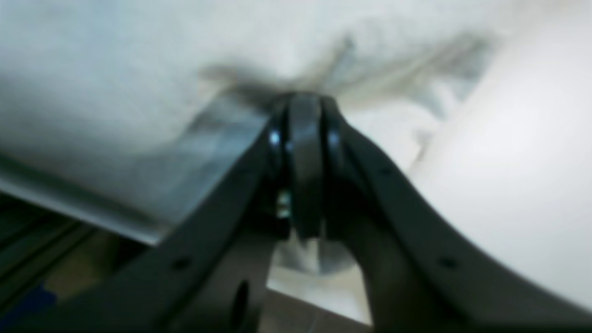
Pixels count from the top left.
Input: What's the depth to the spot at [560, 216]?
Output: around 16.8 centimeters
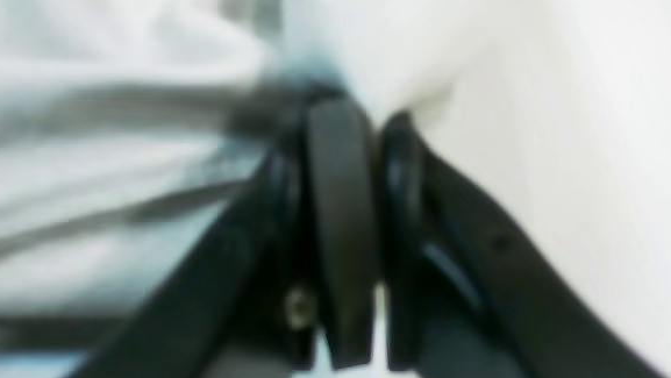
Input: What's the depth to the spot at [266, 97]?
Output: around 13.3 centimeters
